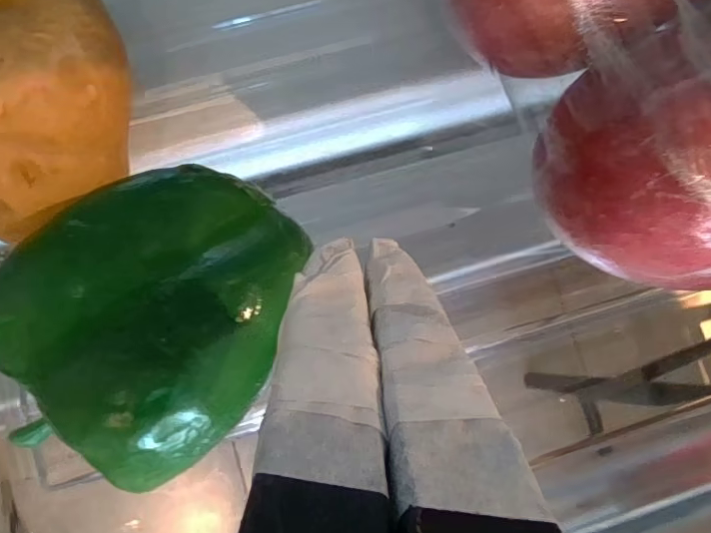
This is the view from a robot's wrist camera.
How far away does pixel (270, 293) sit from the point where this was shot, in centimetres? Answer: 15.8 centimetres
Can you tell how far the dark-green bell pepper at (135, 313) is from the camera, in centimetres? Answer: 15.1 centimetres
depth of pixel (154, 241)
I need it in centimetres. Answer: 15.7 centimetres
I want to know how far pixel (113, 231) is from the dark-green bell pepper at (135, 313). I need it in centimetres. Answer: 2.2 centimetres
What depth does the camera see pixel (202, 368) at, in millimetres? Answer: 151 millimetres
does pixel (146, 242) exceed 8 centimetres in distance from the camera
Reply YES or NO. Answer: YES
